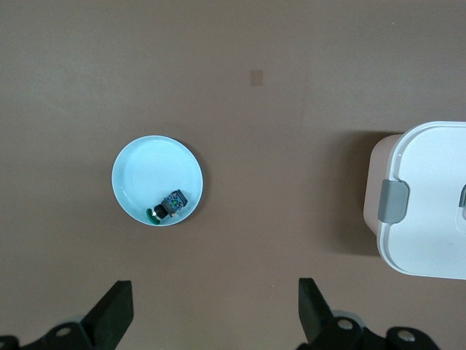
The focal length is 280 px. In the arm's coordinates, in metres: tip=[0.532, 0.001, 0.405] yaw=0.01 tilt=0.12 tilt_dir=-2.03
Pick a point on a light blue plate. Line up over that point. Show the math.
Light blue plate: at (154, 167)
Going straight down, the gripper lands at: (241, 169)
Offset right in the image ~ -0.176 m
Offset up in the image ~ 0.008 m
Image right, in the arm's axes = (cos(yaw), sin(yaw)) = (cos(0.01), sin(0.01)) = (1.000, 0.010)
Image up, in the arm's axes = (-sin(yaw), cos(yaw)) = (-0.010, 1.000)
Move = offset right * image right + offset up * image up = -0.176 * (1.000, 0.010) + 0.008 * (-0.010, 1.000) = (-0.176, 0.006) m
Target = tip + move = (0.532, 0.001) + (-0.176, 0.006) = (0.356, 0.007) m
Length of the move = sqrt((-0.176)**2 + 0.006**2) = 0.176 m
Lined up before the move (within 0.02 m)? 0.176 >= 0.02, so no
